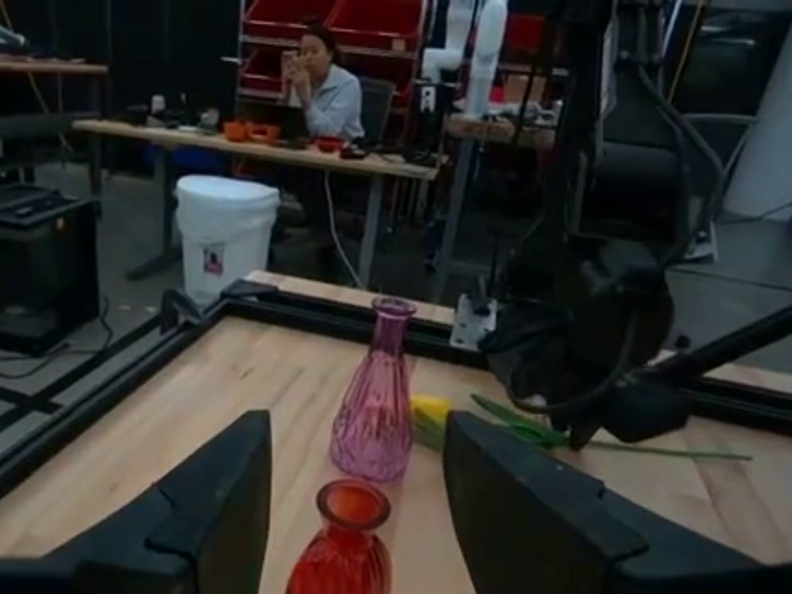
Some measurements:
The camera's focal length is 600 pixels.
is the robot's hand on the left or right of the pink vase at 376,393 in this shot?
Left

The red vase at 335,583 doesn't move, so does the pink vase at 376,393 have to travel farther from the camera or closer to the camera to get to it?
Closer

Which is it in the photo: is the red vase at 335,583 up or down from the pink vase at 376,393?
Down

